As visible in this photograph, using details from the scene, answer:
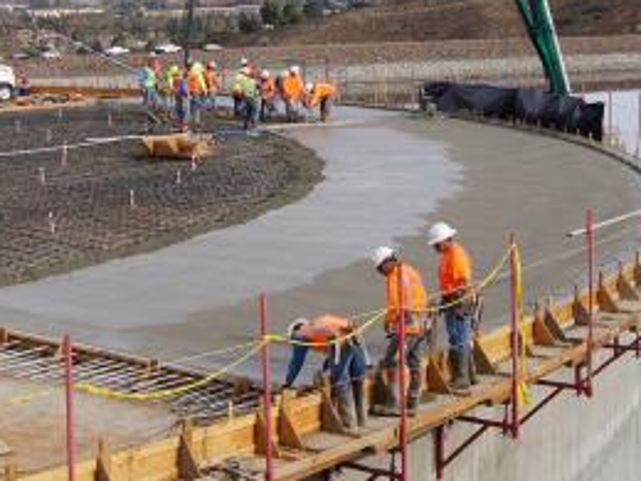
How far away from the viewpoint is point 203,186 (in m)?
27.4

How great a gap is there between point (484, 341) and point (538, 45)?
31.8 metres

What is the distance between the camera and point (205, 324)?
53.4 ft

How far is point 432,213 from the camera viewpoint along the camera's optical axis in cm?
2427

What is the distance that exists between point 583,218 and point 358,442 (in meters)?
12.7

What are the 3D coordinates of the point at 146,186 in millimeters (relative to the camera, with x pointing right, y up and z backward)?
(-3405, 1068, -27392)

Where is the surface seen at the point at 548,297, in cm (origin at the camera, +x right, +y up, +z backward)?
(269, -66, -1664)

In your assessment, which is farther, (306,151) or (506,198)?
(306,151)

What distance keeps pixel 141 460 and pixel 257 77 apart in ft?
104

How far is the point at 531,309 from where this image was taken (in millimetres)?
15599

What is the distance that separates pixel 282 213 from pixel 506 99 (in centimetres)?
1736

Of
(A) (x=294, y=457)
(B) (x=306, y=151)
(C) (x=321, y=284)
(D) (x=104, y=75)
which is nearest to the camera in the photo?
(A) (x=294, y=457)

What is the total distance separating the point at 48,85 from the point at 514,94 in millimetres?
26843

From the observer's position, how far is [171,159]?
31232 millimetres

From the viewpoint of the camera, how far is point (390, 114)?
43330mm

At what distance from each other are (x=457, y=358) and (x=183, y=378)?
2.64m

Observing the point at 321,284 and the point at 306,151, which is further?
the point at 306,151

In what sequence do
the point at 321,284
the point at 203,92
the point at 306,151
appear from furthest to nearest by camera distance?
the point at 203,92, the point at 306,151, the point at 321,284

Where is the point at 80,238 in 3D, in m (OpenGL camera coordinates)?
(-3.76, 0.05, -21.96)

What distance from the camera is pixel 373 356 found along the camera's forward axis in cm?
1457

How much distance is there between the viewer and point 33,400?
41.2 feet

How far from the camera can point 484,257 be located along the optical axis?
66.3 ft

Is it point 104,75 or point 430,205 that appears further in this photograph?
point 104,75
